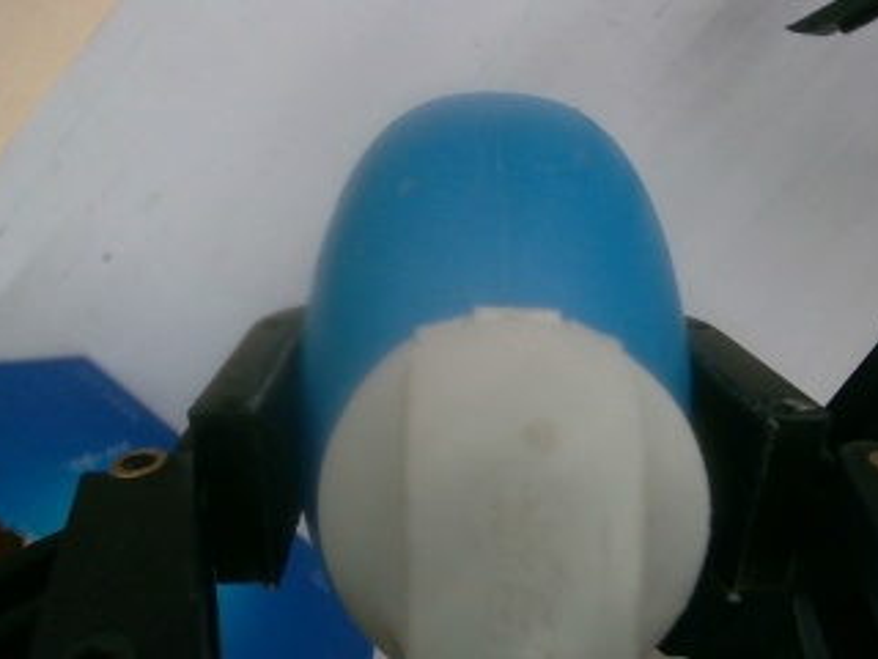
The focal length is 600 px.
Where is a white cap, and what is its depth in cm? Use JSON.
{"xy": [514, 509], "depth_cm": 5.5}
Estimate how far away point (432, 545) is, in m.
0.06
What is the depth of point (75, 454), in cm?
27.6
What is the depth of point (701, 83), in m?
0.37
